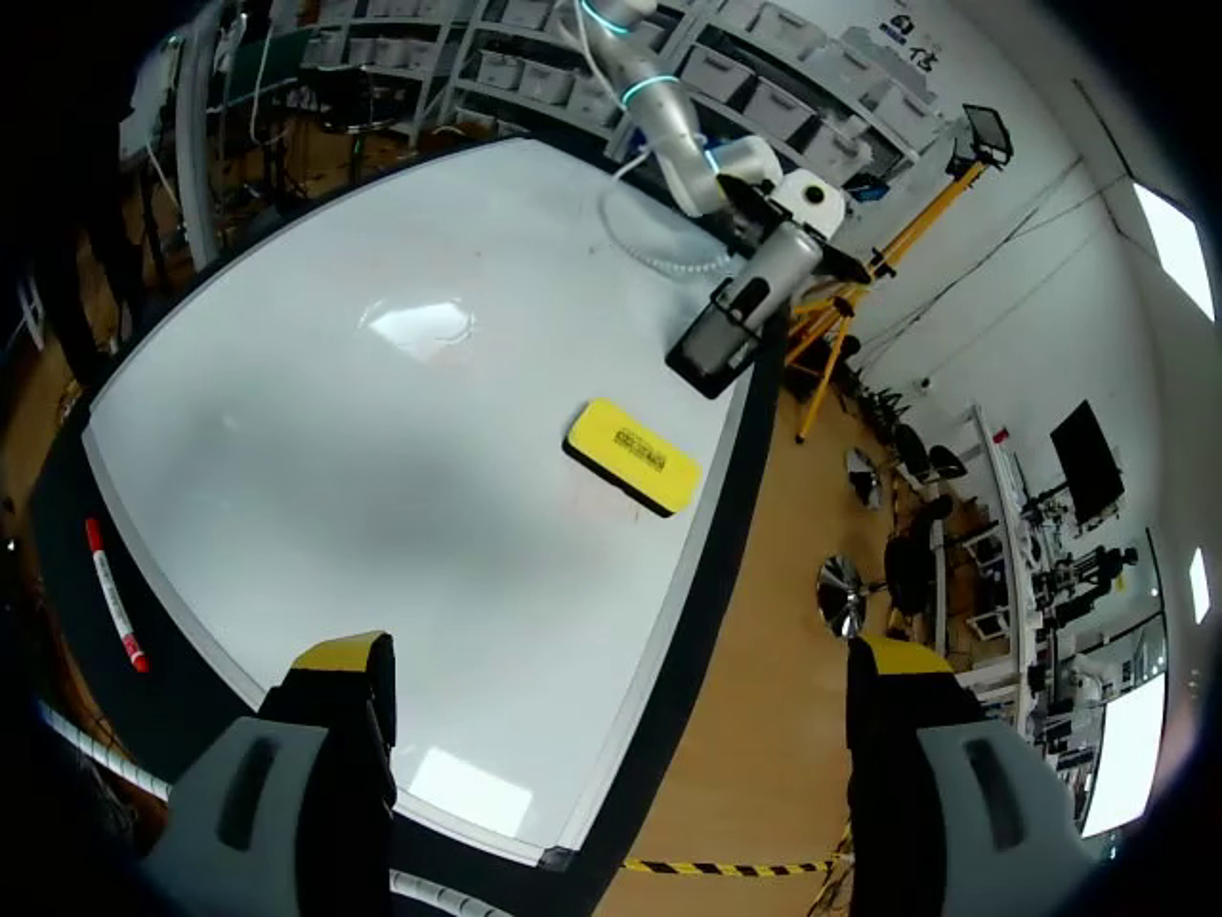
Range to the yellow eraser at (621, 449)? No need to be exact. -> About 32 centimetres from the camera.
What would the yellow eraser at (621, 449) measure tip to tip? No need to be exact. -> Estimated 11 centimetres.
